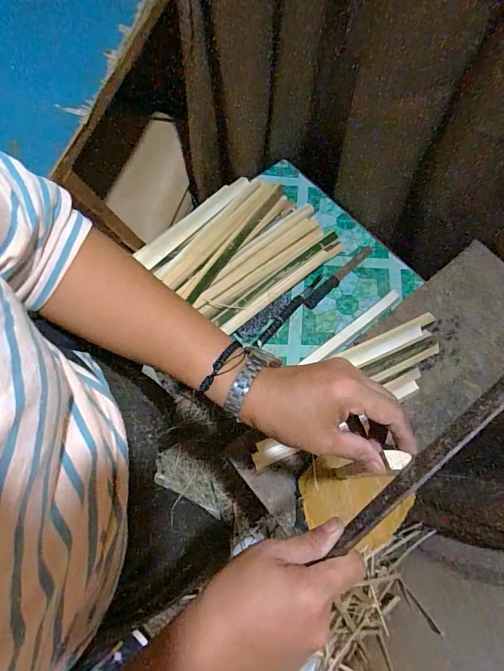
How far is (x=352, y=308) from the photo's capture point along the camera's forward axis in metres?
0.688

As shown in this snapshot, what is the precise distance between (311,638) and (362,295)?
557 mm

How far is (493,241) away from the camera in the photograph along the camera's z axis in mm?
747

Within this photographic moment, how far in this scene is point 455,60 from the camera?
1.801 ft

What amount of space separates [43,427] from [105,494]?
9.2cm

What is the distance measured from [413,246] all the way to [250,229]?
39.3cm

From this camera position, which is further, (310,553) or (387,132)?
(387,132)

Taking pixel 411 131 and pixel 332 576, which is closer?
pixel 332 576

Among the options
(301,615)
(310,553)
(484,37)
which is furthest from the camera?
(484,37)

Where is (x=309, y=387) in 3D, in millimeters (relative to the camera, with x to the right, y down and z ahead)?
(41, 38, 278)

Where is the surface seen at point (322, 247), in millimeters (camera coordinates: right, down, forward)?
(125, -157, 678)

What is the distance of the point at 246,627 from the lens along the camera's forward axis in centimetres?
23.3

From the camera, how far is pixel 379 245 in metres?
0.737

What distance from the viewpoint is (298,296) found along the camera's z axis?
2.222 ft

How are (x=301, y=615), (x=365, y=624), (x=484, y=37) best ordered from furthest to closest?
(x=365, y=624) > (x=484, y=37) > (x=301, y=615)

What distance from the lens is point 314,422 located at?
0.897 ft

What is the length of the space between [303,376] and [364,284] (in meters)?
0.467

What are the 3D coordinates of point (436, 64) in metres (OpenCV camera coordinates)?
(0.272, -0.399, 0.563)

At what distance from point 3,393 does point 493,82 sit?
2.378 feet

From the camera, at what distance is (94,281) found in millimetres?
296

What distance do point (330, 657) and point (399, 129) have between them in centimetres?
94.9

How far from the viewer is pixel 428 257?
0.824 m

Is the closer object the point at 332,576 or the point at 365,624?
the point at 332,576
